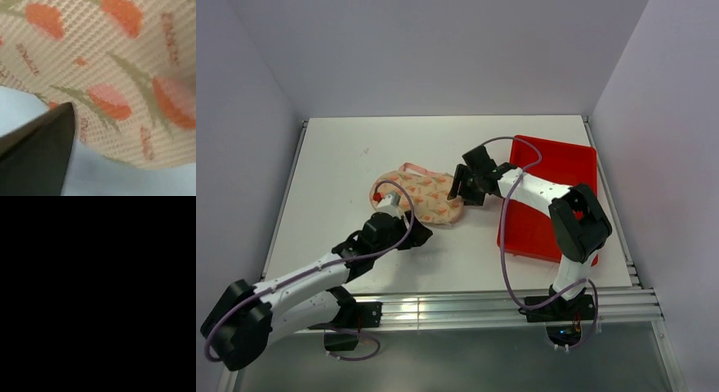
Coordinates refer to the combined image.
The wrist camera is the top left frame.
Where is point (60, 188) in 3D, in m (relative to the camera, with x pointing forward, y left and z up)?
(0.141, 0.013, -0.032)

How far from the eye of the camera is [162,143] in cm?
18.2

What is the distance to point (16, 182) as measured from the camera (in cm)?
10.2

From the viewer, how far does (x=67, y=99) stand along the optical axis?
22.1 cm

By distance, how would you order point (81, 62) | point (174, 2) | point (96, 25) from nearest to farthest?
point (174, 2), point (96, 25), point (81, 62)

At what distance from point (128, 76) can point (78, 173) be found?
171mm

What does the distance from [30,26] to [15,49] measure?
0.081ft

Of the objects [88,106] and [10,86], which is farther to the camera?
[10,86]

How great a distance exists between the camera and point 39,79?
0.22 meters

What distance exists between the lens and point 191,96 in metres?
0.15

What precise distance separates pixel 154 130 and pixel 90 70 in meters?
0.04

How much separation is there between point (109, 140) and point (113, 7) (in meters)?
0.08

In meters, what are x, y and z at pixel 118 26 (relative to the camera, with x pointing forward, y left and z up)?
(0.162, -0.009, 0.031)

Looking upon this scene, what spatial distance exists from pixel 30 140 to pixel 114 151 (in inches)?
4.27

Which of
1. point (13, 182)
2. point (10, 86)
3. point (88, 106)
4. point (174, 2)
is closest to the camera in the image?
point (13, 182)

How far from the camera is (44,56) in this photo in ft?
0.67

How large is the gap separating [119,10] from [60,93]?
3.11 inches

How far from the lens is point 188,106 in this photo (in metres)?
0.16

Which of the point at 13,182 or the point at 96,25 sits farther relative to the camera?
the point at 96,25

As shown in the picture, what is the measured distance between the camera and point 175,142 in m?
0.18

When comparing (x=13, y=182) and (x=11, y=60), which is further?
(x=11, y=60)

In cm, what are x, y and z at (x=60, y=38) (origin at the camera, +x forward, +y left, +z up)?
(18.7, 1.8, 2.9)

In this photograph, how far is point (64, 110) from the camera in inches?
5.59
